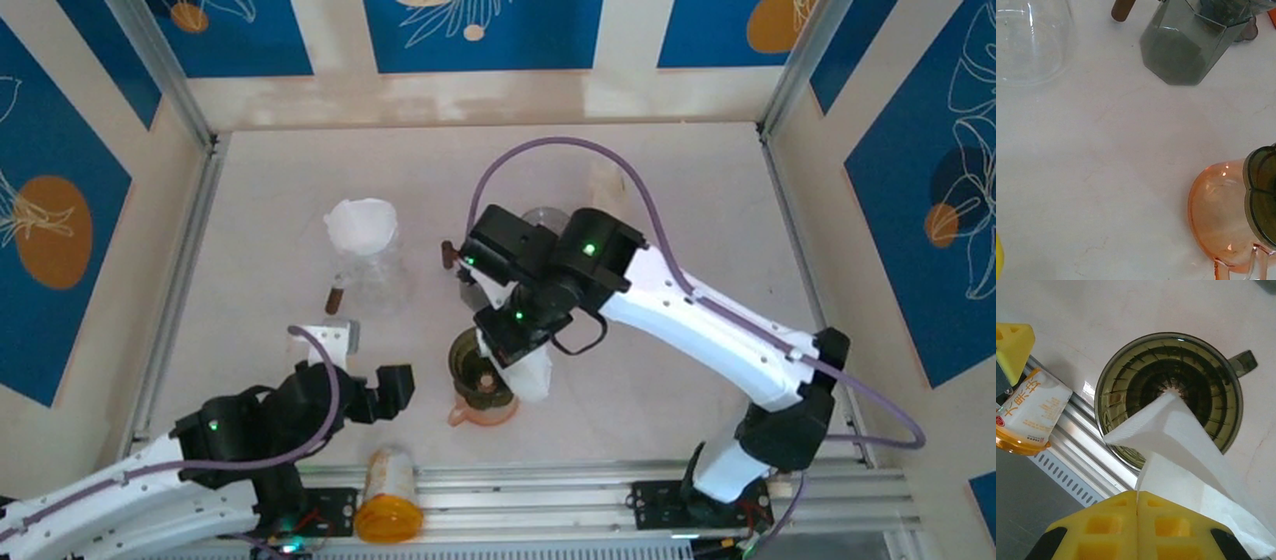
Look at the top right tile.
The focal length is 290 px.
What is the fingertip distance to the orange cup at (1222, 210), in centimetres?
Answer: 17.5cm
